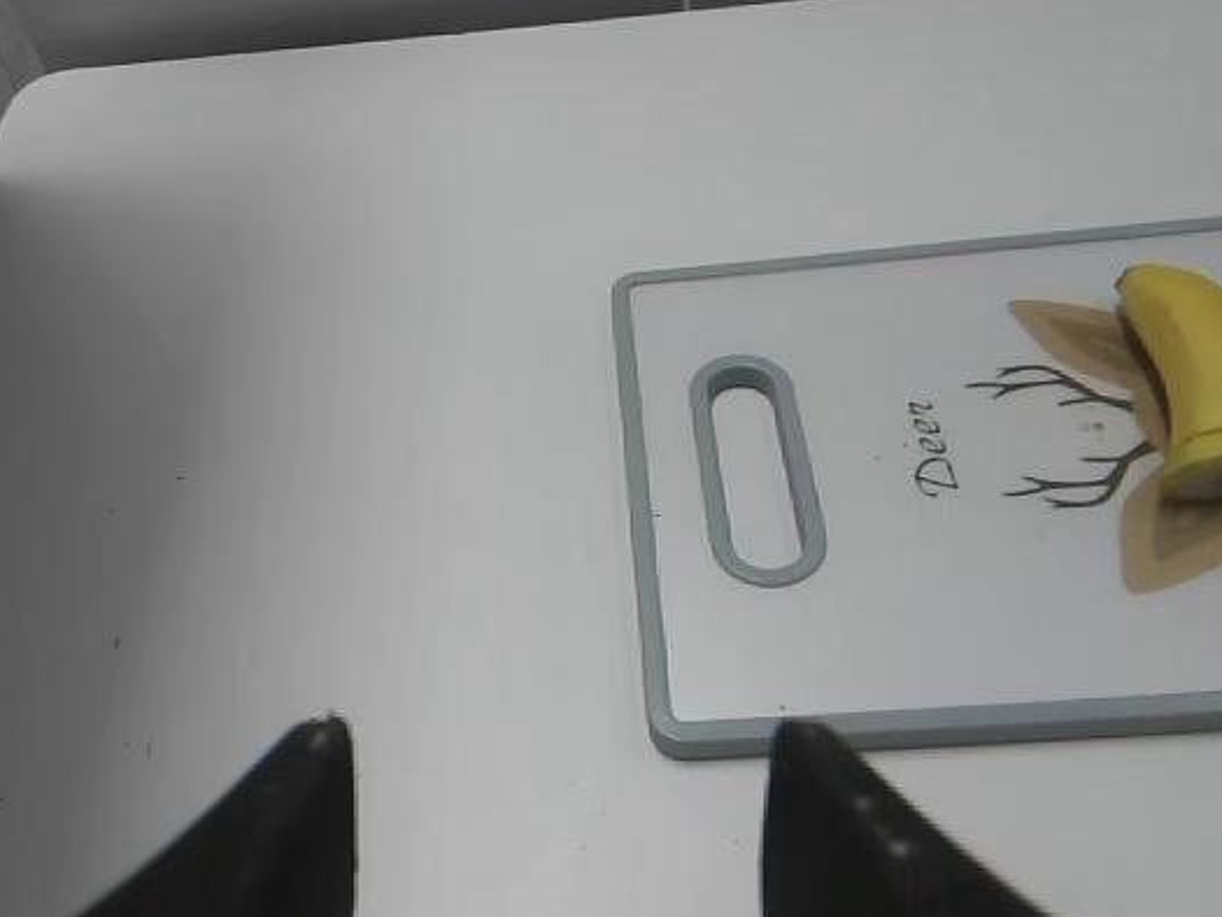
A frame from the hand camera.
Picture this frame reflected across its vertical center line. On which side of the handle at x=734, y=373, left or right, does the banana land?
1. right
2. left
2.
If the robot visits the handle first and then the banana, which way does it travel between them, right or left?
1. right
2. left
1.
